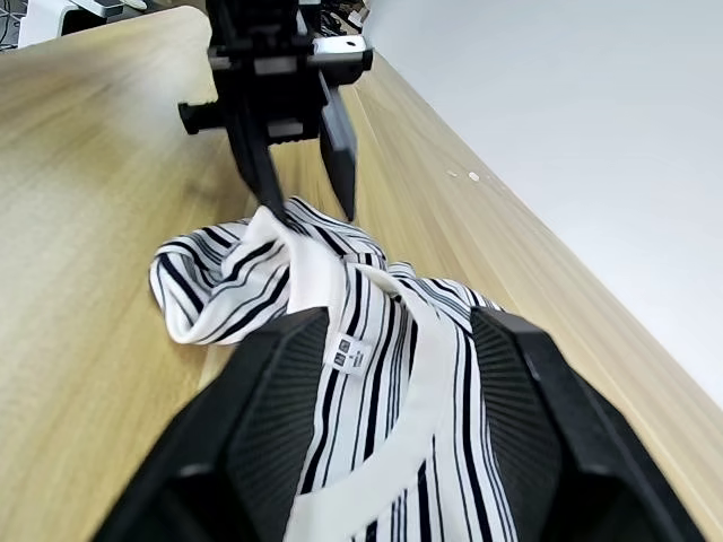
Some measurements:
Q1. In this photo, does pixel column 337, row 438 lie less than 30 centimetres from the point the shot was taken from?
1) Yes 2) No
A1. 1)

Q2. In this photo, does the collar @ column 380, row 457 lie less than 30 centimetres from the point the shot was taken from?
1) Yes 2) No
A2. 1)

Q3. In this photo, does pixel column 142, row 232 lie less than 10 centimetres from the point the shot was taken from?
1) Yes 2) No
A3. 2)

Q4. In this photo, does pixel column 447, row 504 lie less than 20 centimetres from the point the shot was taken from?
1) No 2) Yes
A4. 2)

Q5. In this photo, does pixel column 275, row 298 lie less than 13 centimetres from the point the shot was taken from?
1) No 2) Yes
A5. 1)

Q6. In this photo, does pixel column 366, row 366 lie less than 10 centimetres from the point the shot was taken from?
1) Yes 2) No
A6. 2)

